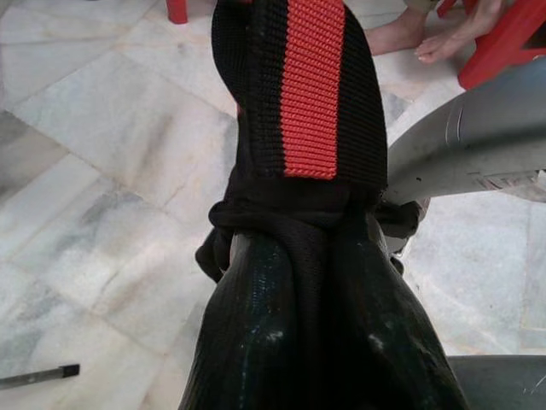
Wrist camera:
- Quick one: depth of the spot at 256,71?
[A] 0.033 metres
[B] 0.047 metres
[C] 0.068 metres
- [C]
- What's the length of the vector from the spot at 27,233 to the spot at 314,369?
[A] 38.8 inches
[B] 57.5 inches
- [A]
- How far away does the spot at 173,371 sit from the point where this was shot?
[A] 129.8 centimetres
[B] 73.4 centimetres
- [B]
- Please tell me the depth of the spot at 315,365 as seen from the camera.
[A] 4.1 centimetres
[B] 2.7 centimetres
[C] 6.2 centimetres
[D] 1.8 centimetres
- [C]
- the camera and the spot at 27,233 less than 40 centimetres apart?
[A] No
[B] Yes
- [A]
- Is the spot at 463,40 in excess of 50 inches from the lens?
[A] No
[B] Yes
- [A]
